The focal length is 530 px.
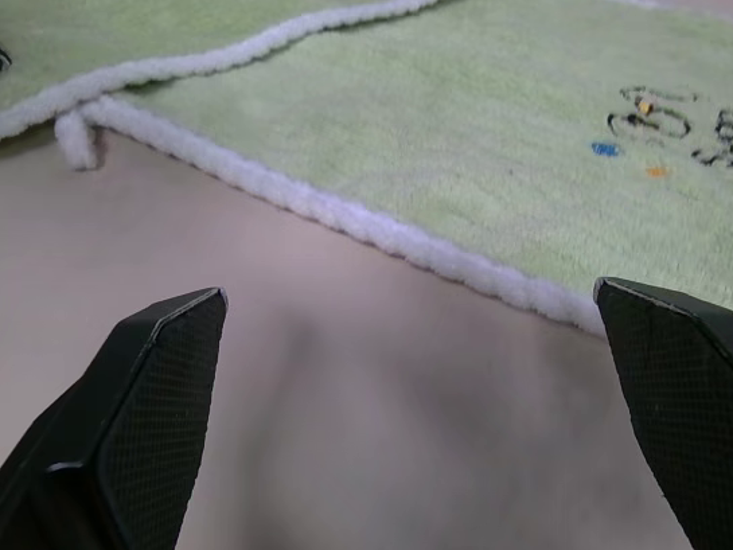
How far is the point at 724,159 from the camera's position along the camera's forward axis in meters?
0.201

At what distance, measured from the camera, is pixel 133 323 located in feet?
0.242

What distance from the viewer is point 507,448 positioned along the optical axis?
4.89 inches

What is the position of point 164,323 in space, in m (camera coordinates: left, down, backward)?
(0.029, 0.007, -0.075)

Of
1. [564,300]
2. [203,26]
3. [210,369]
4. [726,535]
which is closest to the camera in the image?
[726,535]

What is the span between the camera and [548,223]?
172mm

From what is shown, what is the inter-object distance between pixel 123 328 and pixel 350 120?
6.04 inches

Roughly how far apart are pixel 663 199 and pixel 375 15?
0.157 meters

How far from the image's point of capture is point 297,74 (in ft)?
0.744

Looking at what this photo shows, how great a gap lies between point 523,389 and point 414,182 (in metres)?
0.081

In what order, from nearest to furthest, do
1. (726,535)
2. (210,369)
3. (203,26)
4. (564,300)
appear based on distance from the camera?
(726,535) < (210,369) < (564,300) < (203,26)

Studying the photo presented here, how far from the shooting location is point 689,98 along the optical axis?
0.229 meters

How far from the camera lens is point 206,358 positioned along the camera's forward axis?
0.091 metres

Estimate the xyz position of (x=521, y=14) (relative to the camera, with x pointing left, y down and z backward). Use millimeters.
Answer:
(-80, -135, -273)

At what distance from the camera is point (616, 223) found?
0.173 m

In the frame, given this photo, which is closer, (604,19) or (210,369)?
(210,369)

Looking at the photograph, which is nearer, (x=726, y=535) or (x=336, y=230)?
(x=726, y=535)

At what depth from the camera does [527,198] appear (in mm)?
180

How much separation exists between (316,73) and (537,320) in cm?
14.6

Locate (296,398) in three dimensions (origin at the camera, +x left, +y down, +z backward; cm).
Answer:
(1.7, 3.1, -13.1)

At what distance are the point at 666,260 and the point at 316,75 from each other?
153mm

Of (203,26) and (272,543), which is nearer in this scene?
(272,543)

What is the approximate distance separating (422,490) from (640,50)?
0.793ft
